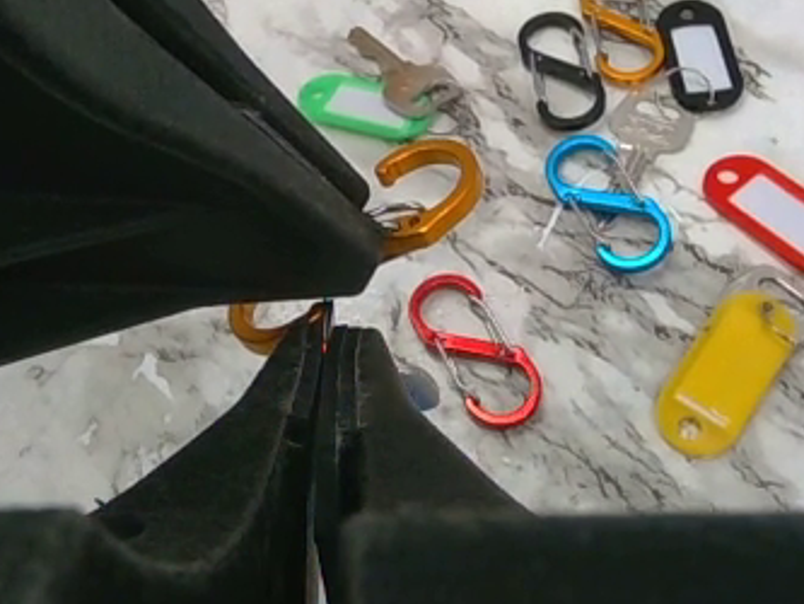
Q: In 'from the camera, the red-tagged key @ (785,216) is on the ___ of the orange carabiner @ (607,18)', which option is incorrect, right or left?
(A) left
(B) right
A: A
Q: With x increasing to the right across the image, is the x-coordinate of the orange carabiner @ (607,18) less than that of the red-tagged key @ (785,216)?
(A) yes
(B) no
A: A
Q: From the camera's view, the yellow key tag @ (715,390) is not on which side of the red carabiner @ (496,349): left or right?
(A) right
(B) left
A: B
Q: If you convert top-origin pixel y to y-up coordinates using y' = height - y, which has the larger y', the yellow key tag @ (715,390) or the red-tagged key @ (785,216)?
(A) the red-tagged key
(B) the yellow key tag
A: A
